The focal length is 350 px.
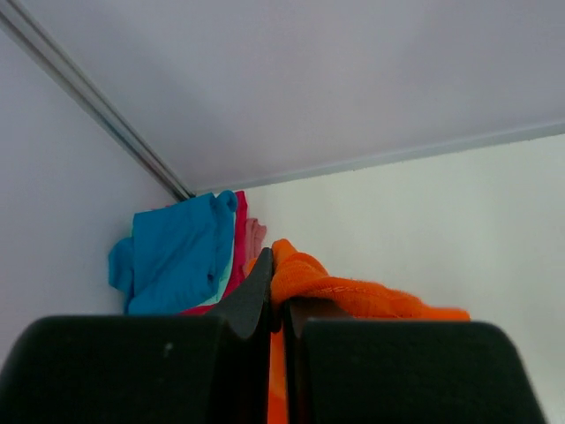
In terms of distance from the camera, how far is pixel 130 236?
2.020 feet

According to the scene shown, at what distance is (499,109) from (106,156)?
68.9 centimetres

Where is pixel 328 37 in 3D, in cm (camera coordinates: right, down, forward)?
(6.4, -24.8, 48.4)

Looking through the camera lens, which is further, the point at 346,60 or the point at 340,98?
the point at 340,98

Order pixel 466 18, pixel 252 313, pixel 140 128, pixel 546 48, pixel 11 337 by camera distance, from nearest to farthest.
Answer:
pixel 252 313, pixel 11 337, pixel 466 18, pixel 546 48, pixel 140 128

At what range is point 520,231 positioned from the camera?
565 mm

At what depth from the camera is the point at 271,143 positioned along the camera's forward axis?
26.52 inches

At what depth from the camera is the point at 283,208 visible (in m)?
0.710

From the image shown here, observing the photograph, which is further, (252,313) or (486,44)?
(486,44)

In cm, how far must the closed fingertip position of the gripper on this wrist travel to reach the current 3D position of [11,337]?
40.8

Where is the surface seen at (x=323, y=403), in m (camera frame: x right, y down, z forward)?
(0.003, 0.016, 0.029)

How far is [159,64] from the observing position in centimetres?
51.3

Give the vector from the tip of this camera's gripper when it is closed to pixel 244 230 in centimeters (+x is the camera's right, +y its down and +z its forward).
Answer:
(-7.1, 1.2, 50.7)

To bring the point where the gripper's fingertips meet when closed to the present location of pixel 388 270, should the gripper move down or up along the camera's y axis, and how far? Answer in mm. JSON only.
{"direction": "down", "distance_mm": 79}

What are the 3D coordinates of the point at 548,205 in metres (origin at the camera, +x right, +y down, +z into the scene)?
(0.444, -0.014, 0.574)

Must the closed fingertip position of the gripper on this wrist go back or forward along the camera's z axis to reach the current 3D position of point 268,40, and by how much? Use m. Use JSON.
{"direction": "forward", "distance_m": 0.337}

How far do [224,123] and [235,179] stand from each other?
0.571 ft

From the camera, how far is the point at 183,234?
584 millimetres

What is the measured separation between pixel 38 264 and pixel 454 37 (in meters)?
0.639

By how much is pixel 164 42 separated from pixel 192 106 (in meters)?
0.119

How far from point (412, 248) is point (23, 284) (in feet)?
1.867

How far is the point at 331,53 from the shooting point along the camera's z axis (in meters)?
0.507

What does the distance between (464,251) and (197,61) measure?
522 millimetres

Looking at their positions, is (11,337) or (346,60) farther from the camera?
(346,60)

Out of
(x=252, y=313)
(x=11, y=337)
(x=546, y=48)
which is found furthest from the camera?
(x=546, y=48)

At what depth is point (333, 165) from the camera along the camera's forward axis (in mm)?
726

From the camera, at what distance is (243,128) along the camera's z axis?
63.6 cm
